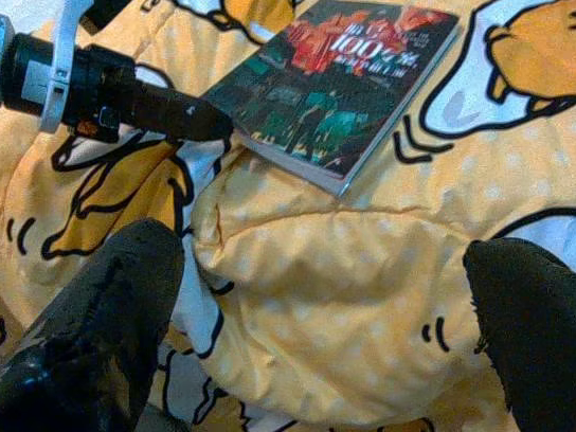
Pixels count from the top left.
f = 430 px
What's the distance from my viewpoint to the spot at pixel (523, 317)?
0.081 m
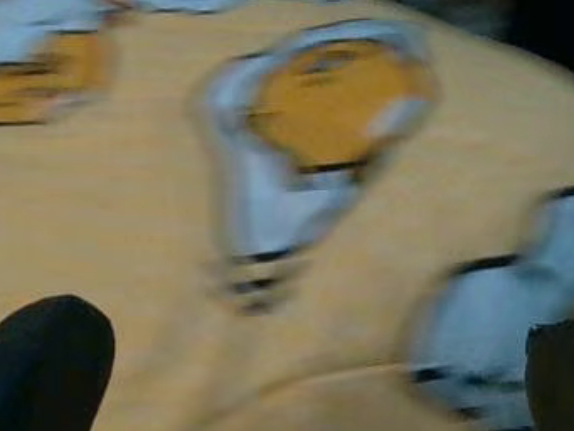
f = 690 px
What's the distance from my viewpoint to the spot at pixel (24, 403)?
0.069 m
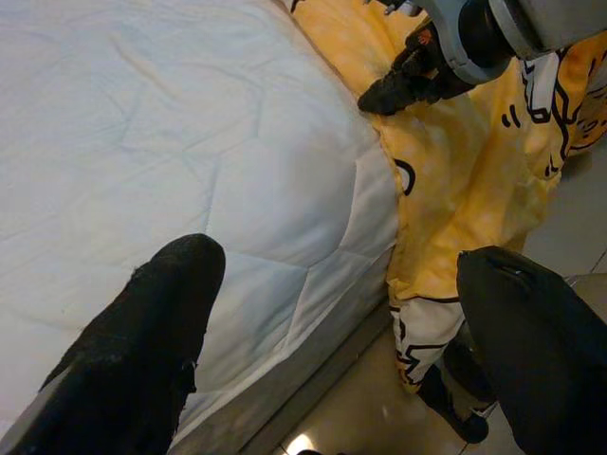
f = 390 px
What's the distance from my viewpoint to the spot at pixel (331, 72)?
0.373 m
